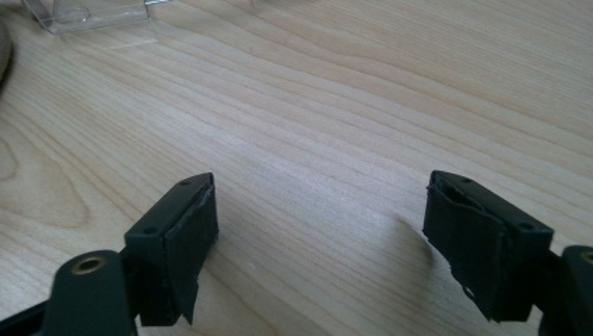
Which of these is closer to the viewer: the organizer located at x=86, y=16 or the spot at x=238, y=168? spot at x=238, y=168
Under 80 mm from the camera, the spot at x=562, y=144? No.
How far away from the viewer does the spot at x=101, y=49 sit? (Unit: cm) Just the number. 14.6
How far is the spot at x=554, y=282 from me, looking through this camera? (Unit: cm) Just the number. 5.8
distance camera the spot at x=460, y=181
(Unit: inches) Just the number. 3.2
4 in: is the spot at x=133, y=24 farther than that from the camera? Yes.
